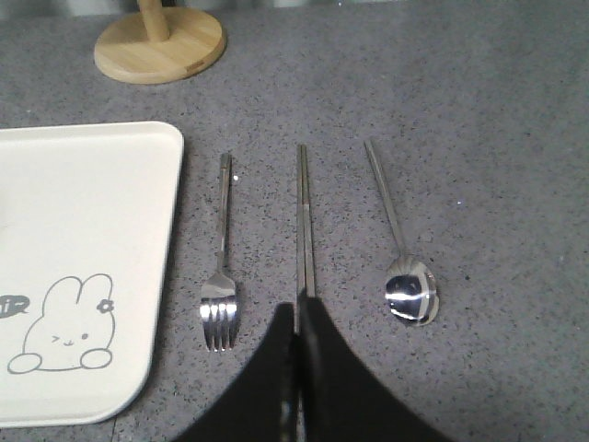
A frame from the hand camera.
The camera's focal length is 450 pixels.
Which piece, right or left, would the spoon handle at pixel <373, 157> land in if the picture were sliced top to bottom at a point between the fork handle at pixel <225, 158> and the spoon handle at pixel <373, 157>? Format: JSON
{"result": "right"}
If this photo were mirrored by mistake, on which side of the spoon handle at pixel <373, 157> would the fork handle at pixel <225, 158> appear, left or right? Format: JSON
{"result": "right"}
